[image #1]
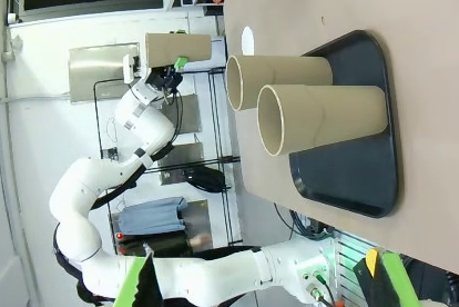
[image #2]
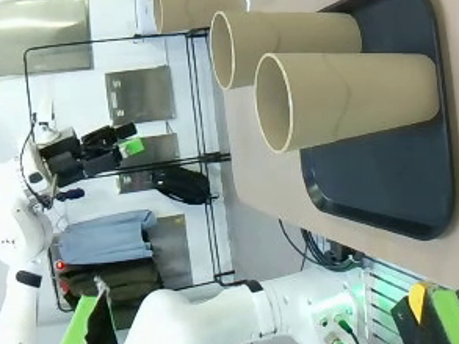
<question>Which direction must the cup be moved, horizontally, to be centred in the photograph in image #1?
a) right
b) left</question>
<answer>b</answer>
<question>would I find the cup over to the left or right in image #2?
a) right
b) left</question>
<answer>a</answer>
